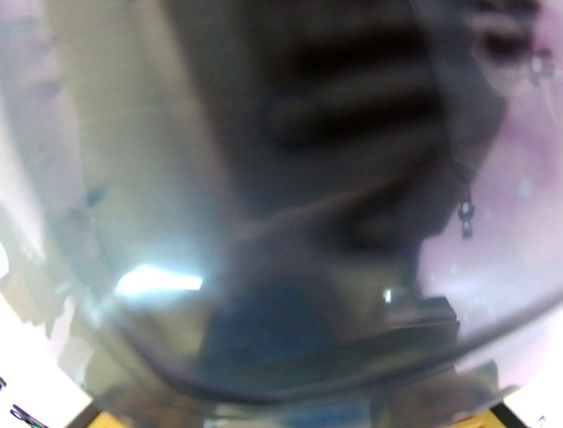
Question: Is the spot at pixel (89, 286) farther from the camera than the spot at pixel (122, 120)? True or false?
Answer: True.

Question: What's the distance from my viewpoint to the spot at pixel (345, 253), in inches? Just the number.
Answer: 3.2

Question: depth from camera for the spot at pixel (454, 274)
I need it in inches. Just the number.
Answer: 3.4

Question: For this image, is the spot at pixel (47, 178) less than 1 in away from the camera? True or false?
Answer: False.

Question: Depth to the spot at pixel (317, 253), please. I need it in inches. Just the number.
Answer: 3.2

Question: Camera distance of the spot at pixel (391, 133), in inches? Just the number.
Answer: 2.6

